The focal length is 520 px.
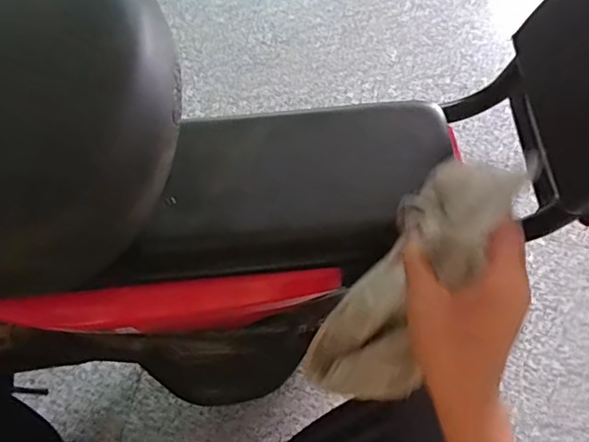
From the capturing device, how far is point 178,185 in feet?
1.505

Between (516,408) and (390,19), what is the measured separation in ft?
3.032

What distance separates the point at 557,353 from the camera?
97.7 cm

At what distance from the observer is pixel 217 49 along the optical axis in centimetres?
120.4

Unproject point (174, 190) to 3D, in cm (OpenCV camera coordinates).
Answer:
(-10.6, -2.7, 45.8)

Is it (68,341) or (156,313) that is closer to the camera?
(156,313)

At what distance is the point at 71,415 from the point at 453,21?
48.12 inches

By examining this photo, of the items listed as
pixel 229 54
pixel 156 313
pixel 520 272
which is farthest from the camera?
pixel 229 54

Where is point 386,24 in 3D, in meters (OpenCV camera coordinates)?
(0.227, -0.488, 1.300)

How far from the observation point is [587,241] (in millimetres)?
1080

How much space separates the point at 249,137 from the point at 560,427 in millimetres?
812

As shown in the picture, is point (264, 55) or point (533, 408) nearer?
point (533, 408)

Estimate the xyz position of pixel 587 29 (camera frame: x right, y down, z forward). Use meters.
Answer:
(0.207, -0.135, 0.376)

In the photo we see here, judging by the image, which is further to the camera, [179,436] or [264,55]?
[264,55]

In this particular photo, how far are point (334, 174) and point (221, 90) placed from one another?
30.02 inches

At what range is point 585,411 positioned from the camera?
3.097 feet

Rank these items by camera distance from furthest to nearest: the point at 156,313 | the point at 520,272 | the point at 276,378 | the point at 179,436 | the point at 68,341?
the point at 179,436 > the point at 276,378 > the point at 68,341 > the point at 156,313 > the point at 520,272

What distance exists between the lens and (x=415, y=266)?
36.0 cm

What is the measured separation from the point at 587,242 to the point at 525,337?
0.846ft

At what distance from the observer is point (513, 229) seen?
13.59 inches

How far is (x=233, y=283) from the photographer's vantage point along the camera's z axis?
0.490 metres

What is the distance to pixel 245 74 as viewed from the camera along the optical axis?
1194mm

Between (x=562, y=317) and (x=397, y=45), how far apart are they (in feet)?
2.346
